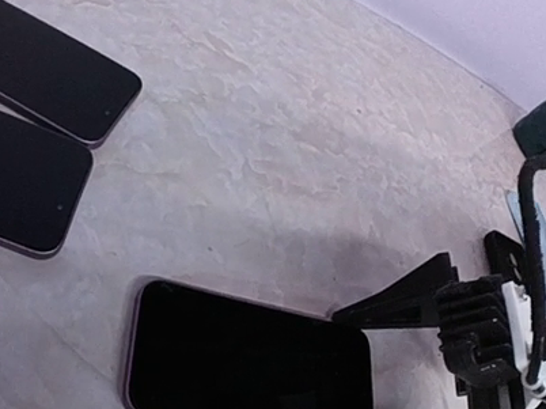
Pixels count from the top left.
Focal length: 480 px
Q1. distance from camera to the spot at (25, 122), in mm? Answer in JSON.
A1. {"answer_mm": 230}

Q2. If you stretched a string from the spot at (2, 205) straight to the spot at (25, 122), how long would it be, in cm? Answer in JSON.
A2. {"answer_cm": 5.3}

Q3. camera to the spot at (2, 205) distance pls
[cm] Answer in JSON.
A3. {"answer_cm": 20.2}

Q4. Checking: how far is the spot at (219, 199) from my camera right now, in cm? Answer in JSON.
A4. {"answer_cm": 29.0}

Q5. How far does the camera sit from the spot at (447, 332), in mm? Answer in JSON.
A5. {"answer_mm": 172}

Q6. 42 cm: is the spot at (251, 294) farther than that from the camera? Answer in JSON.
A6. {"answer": false}

